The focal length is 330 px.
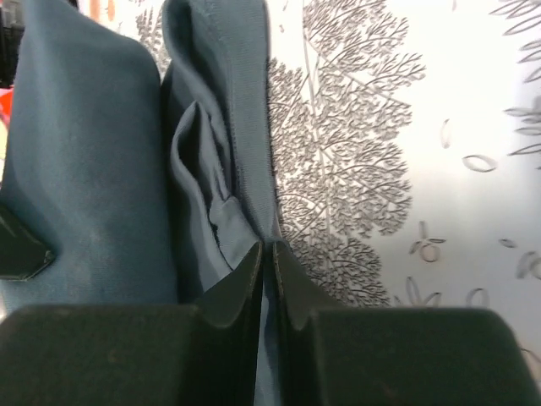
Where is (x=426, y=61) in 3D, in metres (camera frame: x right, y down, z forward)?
(0.045, -0.042, 0.096)

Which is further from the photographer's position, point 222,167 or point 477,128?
point 222,167

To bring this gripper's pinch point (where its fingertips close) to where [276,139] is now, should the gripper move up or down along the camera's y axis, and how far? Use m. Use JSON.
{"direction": "up", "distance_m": 0.049}

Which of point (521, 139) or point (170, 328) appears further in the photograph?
point (521, 139)

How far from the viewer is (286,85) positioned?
0.140 m

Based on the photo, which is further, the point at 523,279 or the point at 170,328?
the point at 523,279

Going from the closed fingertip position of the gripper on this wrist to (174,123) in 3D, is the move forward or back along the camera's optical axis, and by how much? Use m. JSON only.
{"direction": "forward", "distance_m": 0.025}

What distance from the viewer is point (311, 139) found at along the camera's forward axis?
0.132 metres

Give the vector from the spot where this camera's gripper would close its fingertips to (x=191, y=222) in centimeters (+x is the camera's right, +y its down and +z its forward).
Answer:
(-3.7, -1.2, 1.0)

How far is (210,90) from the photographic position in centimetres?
16.1

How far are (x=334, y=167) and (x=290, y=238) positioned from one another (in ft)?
0.128

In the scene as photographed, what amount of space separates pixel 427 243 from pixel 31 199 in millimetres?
135

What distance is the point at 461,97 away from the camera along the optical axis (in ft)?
0.295

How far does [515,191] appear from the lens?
83 mm

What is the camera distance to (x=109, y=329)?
33 mm

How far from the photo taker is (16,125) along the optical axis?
123 mm

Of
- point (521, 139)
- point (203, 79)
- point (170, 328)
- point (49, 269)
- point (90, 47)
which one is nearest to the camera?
point (170, 328)

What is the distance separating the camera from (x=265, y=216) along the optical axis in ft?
0.481

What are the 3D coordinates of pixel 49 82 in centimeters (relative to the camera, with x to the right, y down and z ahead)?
(-8.4, -4.7, 12.4)

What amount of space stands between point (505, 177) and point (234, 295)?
0.076 metres

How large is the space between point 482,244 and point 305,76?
0.283 feet

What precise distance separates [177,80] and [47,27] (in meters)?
0.059

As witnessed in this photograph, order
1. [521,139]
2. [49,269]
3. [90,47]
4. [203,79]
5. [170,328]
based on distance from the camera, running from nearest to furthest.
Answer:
[170,328] → [521,139] → [49,269] → [90,47] → [203,79]

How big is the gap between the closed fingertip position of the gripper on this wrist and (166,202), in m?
0.051

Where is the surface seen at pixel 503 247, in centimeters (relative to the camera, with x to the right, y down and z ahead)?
(6.1, 1.1, 8.6)

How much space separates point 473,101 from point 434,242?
0.134 feet

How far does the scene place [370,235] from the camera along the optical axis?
116mm
